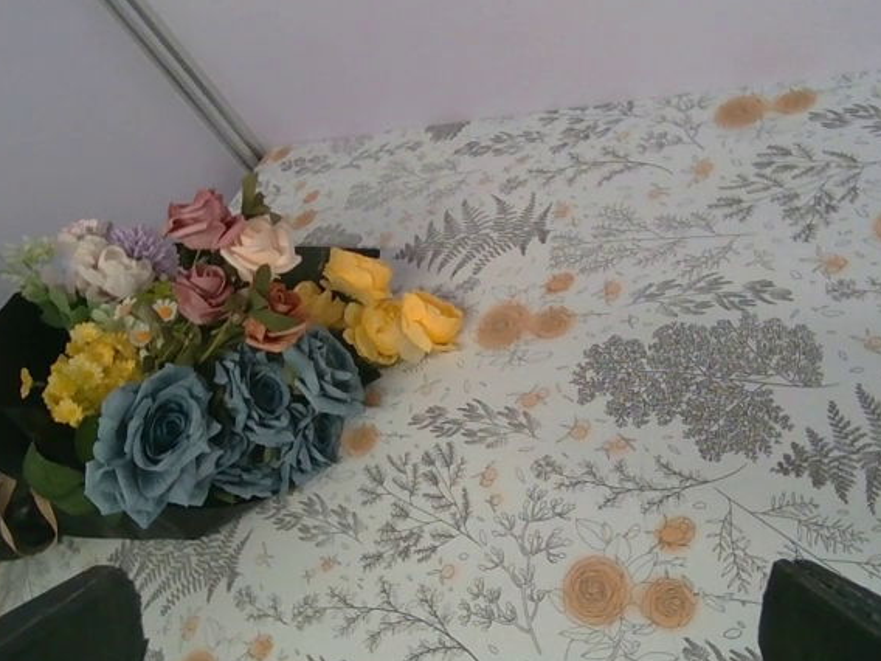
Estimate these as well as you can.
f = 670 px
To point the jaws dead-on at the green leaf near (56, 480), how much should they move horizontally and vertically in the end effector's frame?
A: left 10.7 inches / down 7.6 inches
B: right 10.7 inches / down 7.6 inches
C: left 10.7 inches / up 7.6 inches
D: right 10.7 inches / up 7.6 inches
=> A
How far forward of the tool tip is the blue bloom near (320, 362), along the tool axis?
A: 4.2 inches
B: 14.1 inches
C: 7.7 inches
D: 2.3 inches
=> B
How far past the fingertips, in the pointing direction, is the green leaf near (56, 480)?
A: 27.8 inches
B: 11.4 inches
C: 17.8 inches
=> B
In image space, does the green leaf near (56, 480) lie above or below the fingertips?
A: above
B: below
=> A
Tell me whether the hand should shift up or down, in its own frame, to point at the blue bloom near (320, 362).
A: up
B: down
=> B
